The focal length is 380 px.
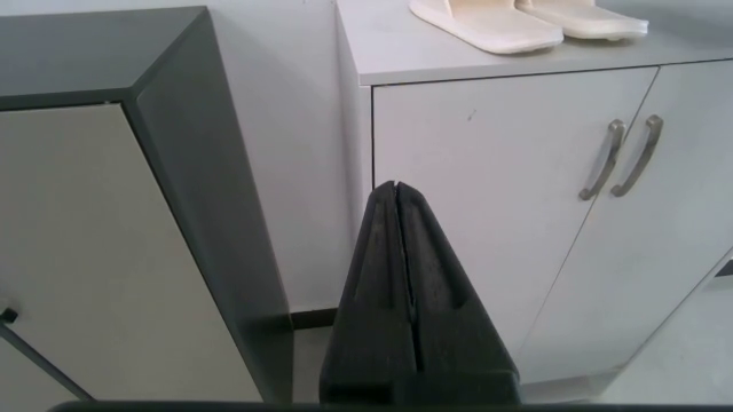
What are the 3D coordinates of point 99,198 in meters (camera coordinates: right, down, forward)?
(-0.228, -0.011, 0.314)

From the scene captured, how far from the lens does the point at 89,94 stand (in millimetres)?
257

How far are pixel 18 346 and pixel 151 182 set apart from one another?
0.325 metres

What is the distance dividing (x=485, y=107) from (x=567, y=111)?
2.75 inches

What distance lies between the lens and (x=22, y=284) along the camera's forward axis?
14.63 inches

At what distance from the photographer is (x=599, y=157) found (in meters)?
0.334

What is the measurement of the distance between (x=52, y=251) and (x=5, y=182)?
3.20 inches

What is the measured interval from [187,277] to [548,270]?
0.408m

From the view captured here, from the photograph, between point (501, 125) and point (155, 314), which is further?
point (155, 314)

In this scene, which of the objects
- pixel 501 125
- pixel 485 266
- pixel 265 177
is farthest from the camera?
pixel 265 177

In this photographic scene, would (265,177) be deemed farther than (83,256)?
Yes

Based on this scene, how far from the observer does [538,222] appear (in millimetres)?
385

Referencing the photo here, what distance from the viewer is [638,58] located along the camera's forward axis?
0.902ft

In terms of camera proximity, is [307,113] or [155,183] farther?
[307,113]

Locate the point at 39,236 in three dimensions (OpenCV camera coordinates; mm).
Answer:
(-297, 22, 334)

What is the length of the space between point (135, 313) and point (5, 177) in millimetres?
195

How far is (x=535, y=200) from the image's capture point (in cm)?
36.3

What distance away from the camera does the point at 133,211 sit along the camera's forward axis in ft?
1.072

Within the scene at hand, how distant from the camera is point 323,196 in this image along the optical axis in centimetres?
67.3

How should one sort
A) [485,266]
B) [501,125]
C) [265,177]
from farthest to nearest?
[265,177] > [485,266] > [501,125]

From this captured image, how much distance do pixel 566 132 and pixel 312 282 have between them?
2.072 ft

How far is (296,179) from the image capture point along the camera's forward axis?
64.3cm

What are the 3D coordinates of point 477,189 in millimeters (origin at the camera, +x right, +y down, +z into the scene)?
(104, -21, 349)
